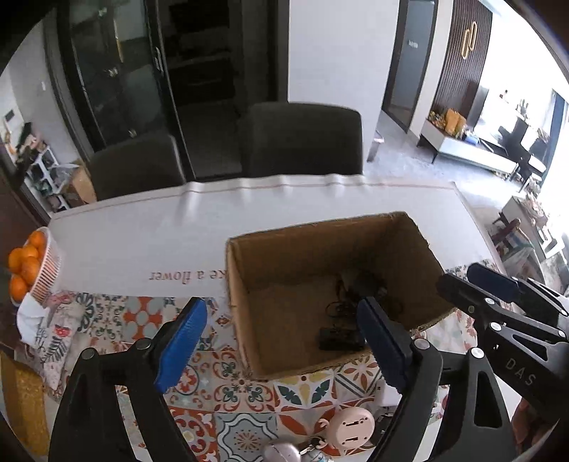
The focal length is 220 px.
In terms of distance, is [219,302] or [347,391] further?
[219,302]

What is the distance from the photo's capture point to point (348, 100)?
108.0 cm

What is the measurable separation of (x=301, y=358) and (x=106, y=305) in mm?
389

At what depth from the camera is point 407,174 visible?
5.748ft

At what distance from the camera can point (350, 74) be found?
93.5cm

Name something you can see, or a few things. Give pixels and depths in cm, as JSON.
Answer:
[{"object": "open cardboard box", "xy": [402, 248], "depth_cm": 27.5}, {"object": "white sheet", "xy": [248, 220], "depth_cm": 44.7}]

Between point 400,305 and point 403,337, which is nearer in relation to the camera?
point 403,337

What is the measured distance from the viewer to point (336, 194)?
49.3cm

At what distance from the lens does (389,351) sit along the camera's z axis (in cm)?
7.4

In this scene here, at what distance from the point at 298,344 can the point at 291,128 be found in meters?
0.576

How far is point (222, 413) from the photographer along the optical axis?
0.790 feet

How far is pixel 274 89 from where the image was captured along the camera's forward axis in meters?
1.056

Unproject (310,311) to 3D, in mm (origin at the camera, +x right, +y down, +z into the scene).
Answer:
(44, 109, 329)

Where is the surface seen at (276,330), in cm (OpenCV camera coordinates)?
(-0.8, 13.4, 31.1)

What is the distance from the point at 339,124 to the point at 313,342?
0.603 metres

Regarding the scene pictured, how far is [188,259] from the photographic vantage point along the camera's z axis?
392 millimetres

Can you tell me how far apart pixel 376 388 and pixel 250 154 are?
26.45 inches

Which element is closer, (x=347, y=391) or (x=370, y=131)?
(x=347, y=391)
